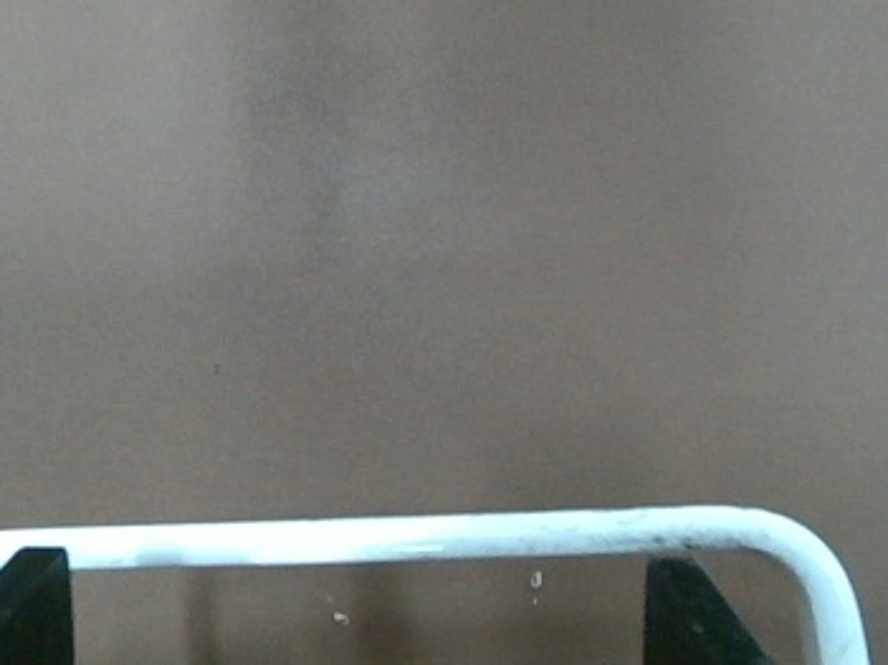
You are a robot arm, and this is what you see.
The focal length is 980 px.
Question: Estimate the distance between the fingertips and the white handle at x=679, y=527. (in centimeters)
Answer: about 6.7 cm

